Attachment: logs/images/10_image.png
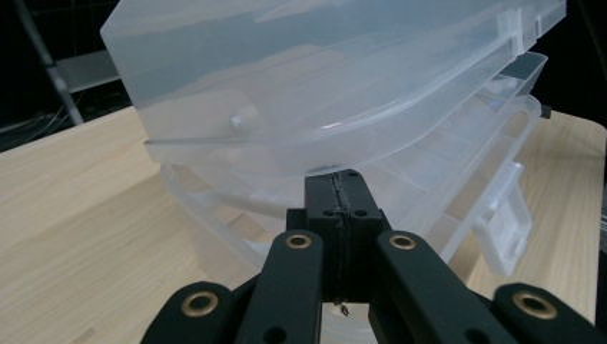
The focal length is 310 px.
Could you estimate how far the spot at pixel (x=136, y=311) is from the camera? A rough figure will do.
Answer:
236 mm
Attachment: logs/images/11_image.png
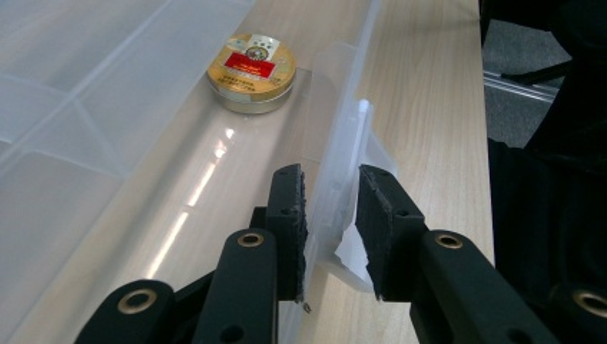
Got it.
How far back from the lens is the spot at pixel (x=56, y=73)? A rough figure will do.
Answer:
258 mm
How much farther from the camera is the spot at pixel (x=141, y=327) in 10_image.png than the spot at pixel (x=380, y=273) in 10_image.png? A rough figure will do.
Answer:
156 mm
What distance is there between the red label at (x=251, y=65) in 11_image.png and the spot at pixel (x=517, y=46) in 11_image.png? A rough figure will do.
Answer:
1670 mm
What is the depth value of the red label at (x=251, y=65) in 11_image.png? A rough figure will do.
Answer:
246 mm
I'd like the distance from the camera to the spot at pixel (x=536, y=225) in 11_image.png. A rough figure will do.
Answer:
294 mm
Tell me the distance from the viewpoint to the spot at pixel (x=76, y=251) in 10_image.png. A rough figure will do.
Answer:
276 mm
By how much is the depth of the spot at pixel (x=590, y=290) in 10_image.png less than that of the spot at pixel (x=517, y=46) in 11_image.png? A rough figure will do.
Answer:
1185 mm
